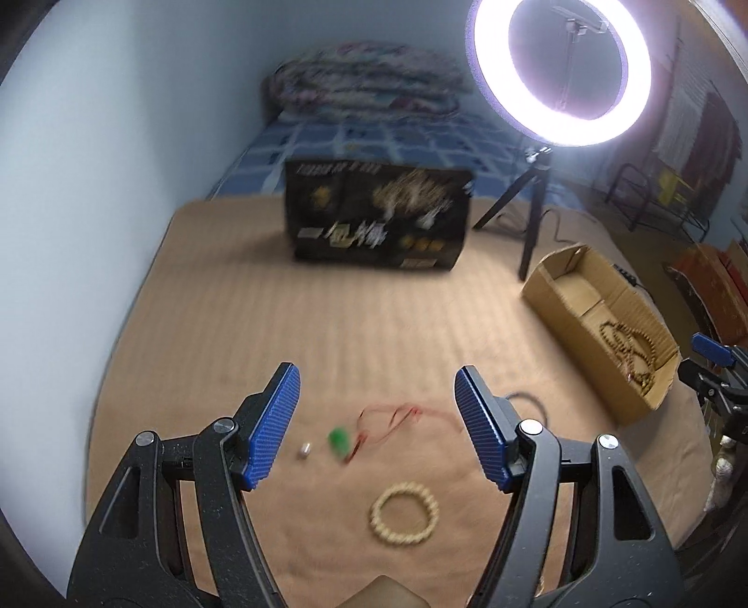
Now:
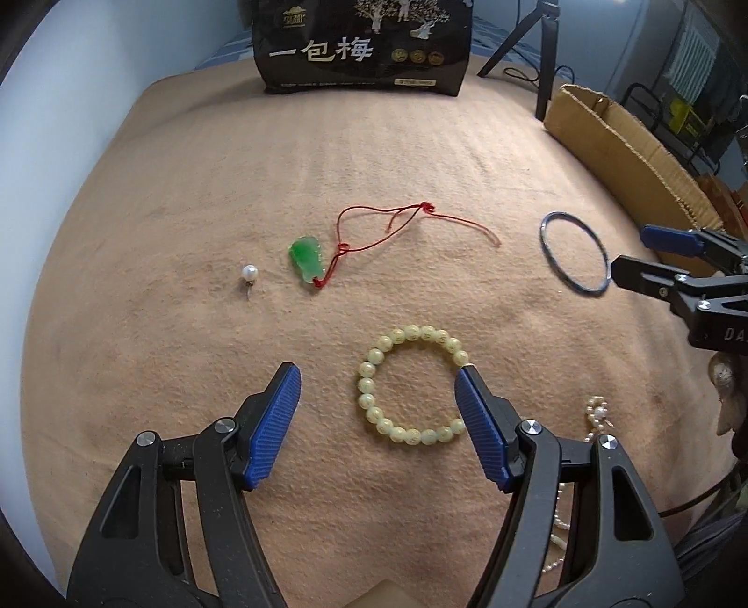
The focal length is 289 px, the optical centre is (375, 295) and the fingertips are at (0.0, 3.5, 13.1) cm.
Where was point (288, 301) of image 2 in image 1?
[330, 468]
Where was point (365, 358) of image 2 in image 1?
[376, 500]
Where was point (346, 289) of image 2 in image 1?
[364, 462]
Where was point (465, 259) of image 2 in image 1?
[439, 441]
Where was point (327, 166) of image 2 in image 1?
[351, 366]
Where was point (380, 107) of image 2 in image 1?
[389, 295]
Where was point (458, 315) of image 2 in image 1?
[432, 477]
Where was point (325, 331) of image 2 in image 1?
[352, 485]
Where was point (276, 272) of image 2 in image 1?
[322, 449]
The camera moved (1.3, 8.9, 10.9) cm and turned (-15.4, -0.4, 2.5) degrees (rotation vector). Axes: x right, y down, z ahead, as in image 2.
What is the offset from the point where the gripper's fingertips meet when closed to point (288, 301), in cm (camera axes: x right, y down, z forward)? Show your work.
In image 1: (330, 468)
Lens distortion: too large to triangulate
Depth: about 14.9 cm
Right of the camera: about -4.7 cm
Down from the camera: about 0.3 cm
Offset = (right, down, depth) - fingertips = (-4.7, 0.3, 14.9) - (0.0, 3.5, 13.1) = (-4.7, -3.2, 1.8) cm
Would the fingertips close on that exact spot? no
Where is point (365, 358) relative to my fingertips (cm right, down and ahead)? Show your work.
In image 1: (376, 500)
Lens distortion: too large to triangulate
Depth: about 13.8 cm
Right of the camera = (x - centre x) * depth / focal length = (365 - 375) * 13.8 / 289 = -0.5 cm
Down from the camera = (y - centre y) * depth / focal length = (358 - 295) * 13.8 / 289 = 3.0 cm
Offset = (right, down, depth) - fingertips = (-0.5, 3.0, 13.8) - (0.0, 3.5, 13.1) = (-0.5, -0.5, 0.7) cm
Would the fingertips close on that exact spot? maybe
